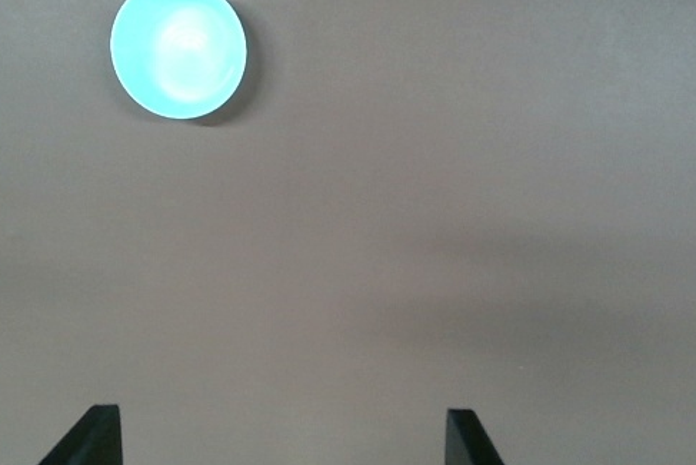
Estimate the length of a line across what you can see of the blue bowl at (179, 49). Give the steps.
True span ≈ 12.1 cm
Edges: (110, 49), (246, 49)
Span in the image = 246 − 110 = 136 px
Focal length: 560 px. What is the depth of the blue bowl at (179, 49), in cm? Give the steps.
Depth = focal length × true span ÷ span in the image = 560 × 12.1 ÷ 136 = 49.8 cm
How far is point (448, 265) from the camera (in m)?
0.570
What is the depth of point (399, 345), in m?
0.586
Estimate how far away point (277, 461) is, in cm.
61.4
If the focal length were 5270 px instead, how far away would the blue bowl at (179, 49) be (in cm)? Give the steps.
Depth = focal length × true span ÷ span in the image = 5270 × 12.1 ÷ 136 = 468.9 cm
